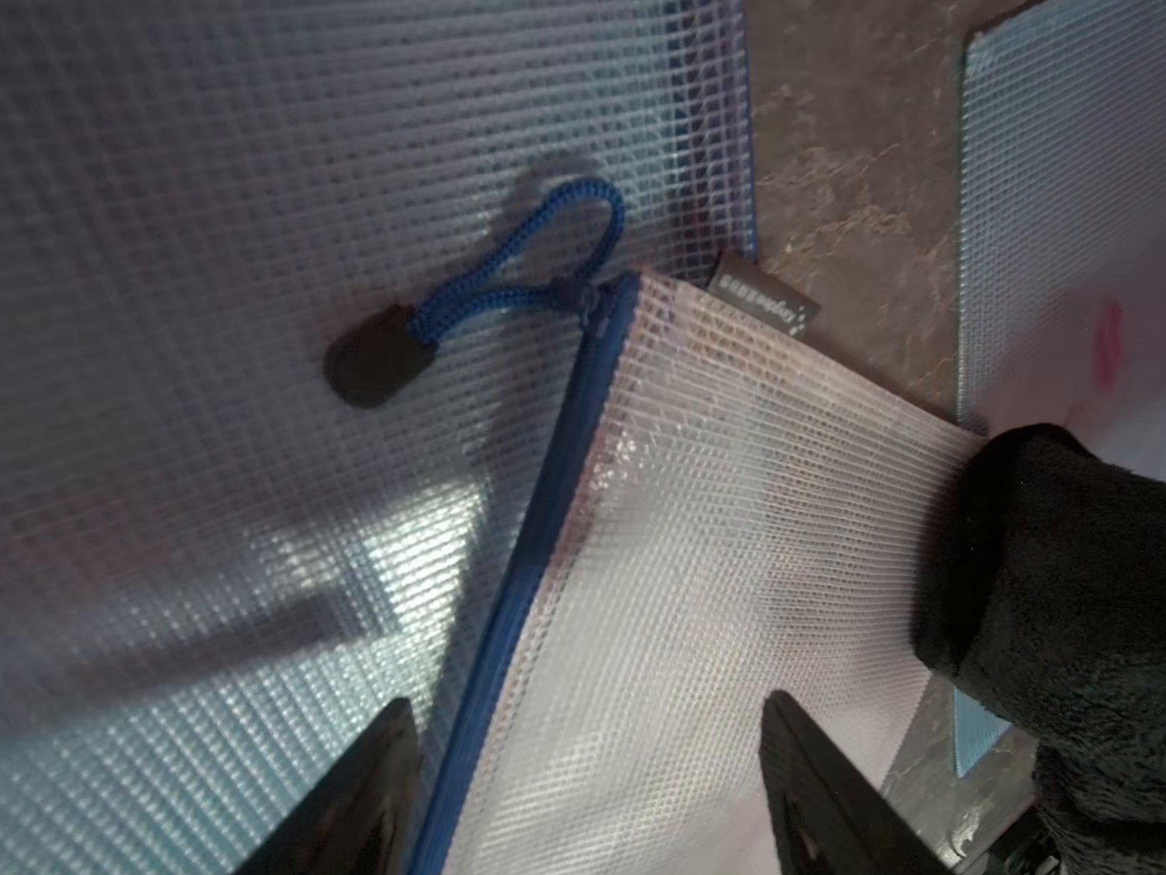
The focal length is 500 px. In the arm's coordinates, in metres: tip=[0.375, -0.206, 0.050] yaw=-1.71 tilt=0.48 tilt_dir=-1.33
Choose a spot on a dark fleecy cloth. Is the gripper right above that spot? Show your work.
Dark fleecy cloth: pixel (1112, 596)
Where the gripper would land: (537, 622)
Gap right in the image ≈ 0.174 m
Gap up in the image ≈ -0.015 m (measured parallel to the ground, though from here the point appears above the landing spot)
Image right, in the arm's axes = (cos(yaw), sin(yaw)) = (cos(-1.71), sin(-1.71)) = (-0.139, -0.990)
Image up, in the arm's axes = (-sin(yaw), cos(yaw)) = (0.990, -0.139)
Move = gap right × image right + gap up × image up = 0.174 × (-0.139, -0.990) + (-0.015) × (0.990, -0.139) = (-0.039, -0.170) m
Goal = tip + move = (0.375, -0.206) + (-0.039, -0.170) = (0.336, -0.376) m
Length of the move = √((-0.039)² + (-0.170)²) = 0.174 m
Lined up (within 0.02 m)? 0.174 ≥ 0.02, so no
